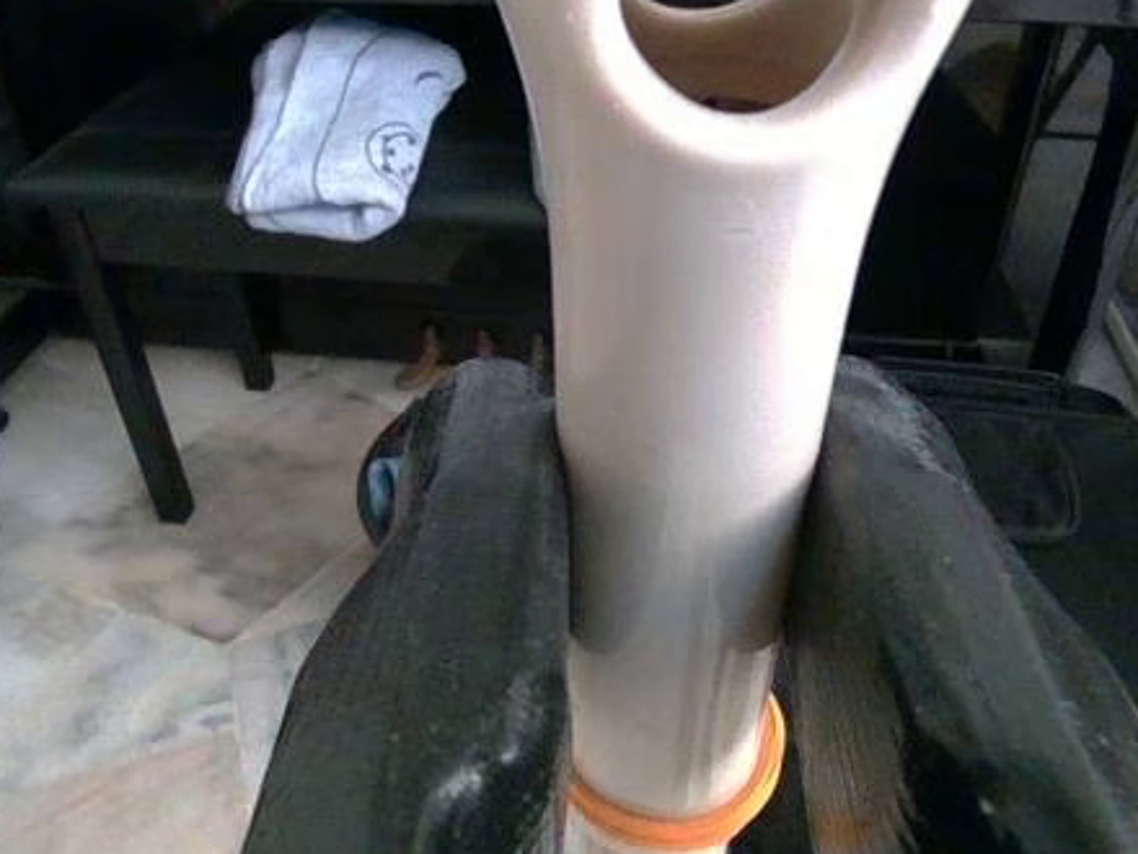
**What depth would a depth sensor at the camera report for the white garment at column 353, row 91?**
35.2 inches.

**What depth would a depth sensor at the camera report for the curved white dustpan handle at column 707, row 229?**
2.5 inches.

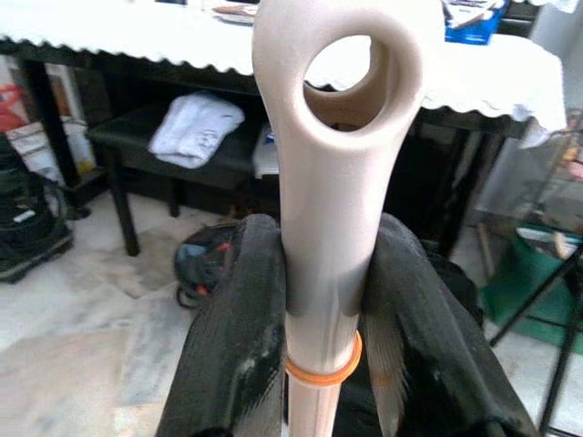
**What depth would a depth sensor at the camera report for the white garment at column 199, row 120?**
35.8 inches.

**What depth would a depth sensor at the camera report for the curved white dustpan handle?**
2.5 inches.

